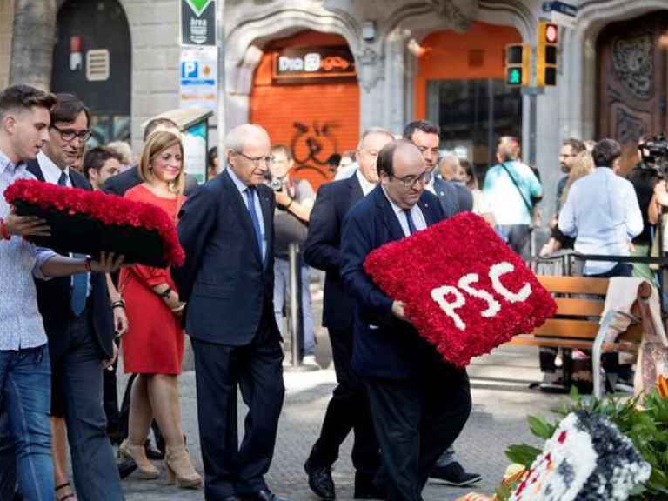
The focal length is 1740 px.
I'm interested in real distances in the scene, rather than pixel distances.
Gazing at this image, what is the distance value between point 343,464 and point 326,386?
3.46 meters

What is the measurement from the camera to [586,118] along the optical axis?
84.1ft

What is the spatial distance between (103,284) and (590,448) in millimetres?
3718

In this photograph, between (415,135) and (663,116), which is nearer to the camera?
(415,135)

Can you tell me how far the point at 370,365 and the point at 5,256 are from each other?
5.58ft

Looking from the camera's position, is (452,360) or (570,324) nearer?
(452,360)

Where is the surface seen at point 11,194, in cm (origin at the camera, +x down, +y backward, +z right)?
(-20, -630, -116)

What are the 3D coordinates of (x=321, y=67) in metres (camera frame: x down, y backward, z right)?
(-3.05, -29.04, -0.21)

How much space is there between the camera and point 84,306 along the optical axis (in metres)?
7.39

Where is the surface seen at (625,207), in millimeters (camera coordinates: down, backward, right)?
(-336, -13566, 2275)

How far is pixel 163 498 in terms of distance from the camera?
890 cm

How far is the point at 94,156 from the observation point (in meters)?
11.2

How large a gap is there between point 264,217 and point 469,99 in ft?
61.9

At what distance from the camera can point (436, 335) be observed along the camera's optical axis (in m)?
7.05

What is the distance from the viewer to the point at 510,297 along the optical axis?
7.25 meters

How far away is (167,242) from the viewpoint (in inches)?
258

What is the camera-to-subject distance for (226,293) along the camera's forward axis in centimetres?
858

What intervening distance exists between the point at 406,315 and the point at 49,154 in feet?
5.84

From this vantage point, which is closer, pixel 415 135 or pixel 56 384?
pixel 56 384

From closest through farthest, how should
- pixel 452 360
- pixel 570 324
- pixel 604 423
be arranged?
pixel 604 423, pixel 452 360, pixel 570 324

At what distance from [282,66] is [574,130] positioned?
614 cm

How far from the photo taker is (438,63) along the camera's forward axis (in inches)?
1097

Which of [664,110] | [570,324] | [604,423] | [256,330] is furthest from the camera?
[664,110]
